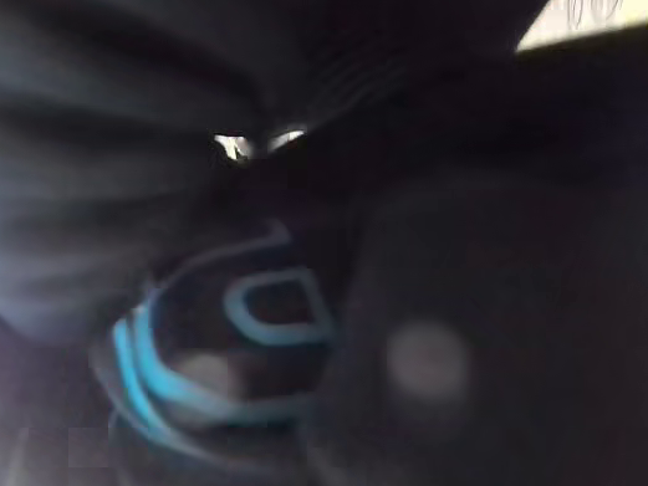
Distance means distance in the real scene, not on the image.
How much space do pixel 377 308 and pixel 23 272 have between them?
0.063 metres

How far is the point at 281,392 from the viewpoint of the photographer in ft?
0.211

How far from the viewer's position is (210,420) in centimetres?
7.1

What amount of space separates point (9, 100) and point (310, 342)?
0.054 m

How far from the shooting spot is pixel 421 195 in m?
0.069

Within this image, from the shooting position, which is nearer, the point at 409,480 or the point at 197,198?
the point at 409,480

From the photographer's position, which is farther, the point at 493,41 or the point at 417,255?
the point at 493,41

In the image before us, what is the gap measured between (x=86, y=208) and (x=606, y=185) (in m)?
0.085

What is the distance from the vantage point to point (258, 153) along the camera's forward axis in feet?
0.266

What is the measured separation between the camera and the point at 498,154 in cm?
6.9

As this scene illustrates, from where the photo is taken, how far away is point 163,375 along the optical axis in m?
0.073

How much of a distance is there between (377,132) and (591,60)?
1.70 inches

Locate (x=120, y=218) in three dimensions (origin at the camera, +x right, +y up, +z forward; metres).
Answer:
(-0.035, 0.004, 0.063)

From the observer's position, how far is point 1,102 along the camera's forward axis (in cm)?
4.3

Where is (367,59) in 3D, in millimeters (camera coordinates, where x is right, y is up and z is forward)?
(9, 37, 80)

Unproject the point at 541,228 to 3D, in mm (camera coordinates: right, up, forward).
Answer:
(34, 2, 62)

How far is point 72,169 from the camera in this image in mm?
53

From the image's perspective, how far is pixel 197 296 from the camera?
7.1 centimetres

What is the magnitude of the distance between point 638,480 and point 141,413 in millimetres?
96

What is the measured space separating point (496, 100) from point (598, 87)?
0.020 m

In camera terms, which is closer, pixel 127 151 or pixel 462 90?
pixel 127 151
